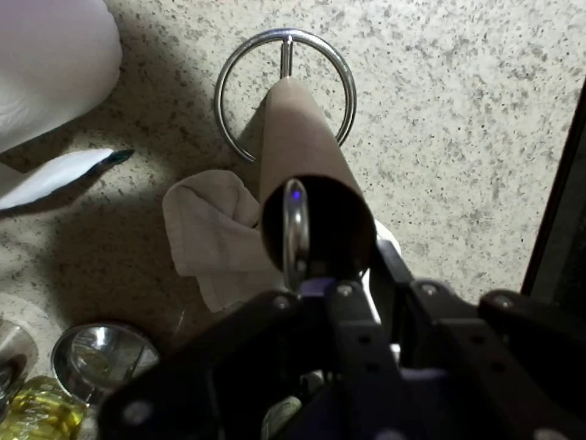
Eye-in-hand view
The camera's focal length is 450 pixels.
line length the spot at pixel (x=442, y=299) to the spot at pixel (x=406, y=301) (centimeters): 1.0
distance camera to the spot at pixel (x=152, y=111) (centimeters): 42.9
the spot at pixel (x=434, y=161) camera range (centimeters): 45.6
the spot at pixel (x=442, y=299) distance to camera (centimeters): 12.4
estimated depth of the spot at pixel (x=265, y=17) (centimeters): 40.0
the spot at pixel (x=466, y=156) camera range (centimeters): 45.5
